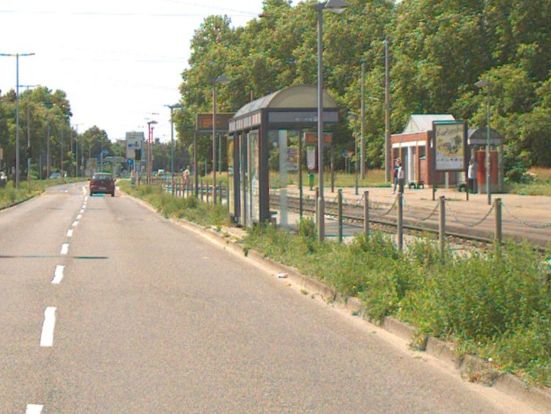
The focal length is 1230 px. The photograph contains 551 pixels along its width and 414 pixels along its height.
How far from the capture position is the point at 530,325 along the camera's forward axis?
959 cm

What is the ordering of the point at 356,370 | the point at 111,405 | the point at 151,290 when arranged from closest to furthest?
the point at 111,405, the point at 356,370, the point at 151,290

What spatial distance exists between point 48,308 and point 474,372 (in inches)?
214

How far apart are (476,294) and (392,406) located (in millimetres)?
2185

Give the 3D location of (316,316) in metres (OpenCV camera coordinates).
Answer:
(0.43, 1.11, 13.23)

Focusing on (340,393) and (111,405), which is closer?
(111,405)

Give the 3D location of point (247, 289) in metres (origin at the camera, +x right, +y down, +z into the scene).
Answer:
(-0.37, 1.03, 16.07)

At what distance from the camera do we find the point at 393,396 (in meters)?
8.70

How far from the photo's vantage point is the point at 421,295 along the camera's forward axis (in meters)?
12.5

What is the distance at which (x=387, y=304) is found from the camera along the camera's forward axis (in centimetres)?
1282

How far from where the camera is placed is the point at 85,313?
1310cm

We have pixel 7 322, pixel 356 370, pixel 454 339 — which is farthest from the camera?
pixel 7 322

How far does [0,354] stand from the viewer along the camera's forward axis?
33.3 feet

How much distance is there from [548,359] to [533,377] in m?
0.34

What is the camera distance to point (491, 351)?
9745mm

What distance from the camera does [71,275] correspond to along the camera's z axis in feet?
58.1

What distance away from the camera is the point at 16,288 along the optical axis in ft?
51.6

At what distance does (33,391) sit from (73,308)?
5.14 metres

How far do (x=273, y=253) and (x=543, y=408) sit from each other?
12.2 metres

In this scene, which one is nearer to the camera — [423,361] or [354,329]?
[423,361]

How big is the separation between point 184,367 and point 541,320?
2.73m

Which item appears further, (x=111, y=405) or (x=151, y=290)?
(x=151, y=290)

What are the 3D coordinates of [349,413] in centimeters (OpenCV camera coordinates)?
(48, 128, 813)
